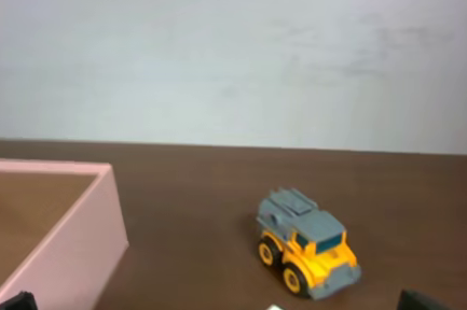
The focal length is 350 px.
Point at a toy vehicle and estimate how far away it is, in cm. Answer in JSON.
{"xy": [304, 249], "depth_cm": 30.9}
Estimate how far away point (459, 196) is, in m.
0.467
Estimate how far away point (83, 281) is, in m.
0.308
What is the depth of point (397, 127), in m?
0.590
